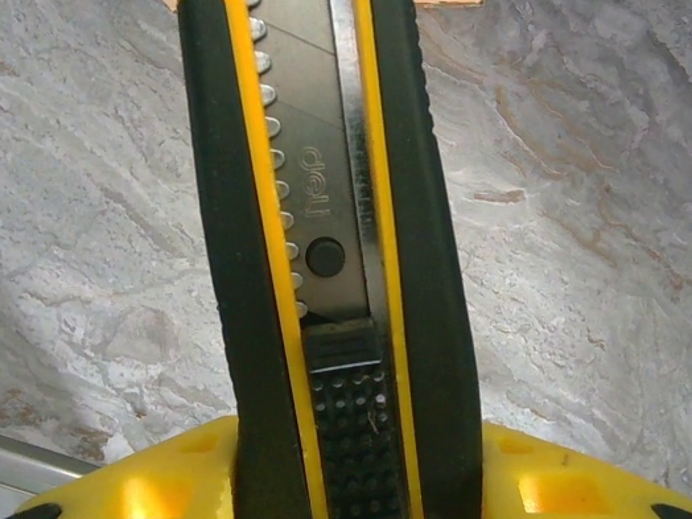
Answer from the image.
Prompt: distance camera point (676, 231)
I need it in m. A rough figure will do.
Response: 0.25 m, roughly.

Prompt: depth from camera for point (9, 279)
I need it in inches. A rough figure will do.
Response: Maybe 9 in.

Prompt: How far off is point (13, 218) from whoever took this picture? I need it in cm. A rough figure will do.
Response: It's roughly 23 cm from the lens.

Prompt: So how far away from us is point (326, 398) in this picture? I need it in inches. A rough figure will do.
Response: I'd say 3 in.

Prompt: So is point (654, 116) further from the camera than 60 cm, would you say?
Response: no

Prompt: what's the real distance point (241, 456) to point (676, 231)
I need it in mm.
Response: Around 253 mm, point to point.

